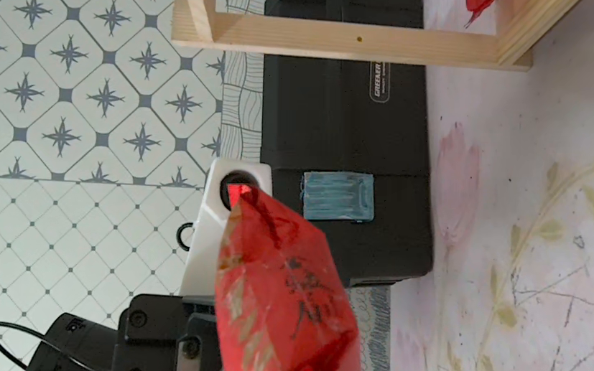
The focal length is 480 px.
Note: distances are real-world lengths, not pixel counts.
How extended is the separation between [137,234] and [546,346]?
57.7 centimetres

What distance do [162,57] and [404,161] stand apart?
1.405 ft

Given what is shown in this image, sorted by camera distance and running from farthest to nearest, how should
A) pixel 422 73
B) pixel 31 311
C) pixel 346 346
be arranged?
1. pixel 31 311
2. pixel 422 73
3. pixel 346 346

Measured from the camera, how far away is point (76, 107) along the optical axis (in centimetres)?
73.4

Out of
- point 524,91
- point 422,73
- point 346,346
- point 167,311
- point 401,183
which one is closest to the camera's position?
point 346,346

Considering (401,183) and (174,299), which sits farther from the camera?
(401,183)

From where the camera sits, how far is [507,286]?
328 millimetres

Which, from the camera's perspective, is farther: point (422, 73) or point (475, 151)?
point (422, 73)

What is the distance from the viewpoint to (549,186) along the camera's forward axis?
0.283 meters

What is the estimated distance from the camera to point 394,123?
513mm

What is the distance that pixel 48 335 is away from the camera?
11.07 inches

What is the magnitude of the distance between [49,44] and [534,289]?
72.5 cm

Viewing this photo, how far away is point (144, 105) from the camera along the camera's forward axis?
740 millimetres

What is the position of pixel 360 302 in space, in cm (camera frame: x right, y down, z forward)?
(9.7, 16.5, 71.3)

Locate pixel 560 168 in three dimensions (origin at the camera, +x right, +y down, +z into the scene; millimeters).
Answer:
(156, -9, 273)

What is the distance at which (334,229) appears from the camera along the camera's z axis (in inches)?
18.73

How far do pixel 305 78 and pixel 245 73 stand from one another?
26.2cm

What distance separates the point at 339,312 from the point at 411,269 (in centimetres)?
40.4

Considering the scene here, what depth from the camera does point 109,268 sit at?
2.310 feet

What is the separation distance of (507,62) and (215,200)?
0.665ft

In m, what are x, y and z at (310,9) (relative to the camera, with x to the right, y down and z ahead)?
(0.017, -0.179, 0.540)

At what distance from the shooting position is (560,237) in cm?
27.0
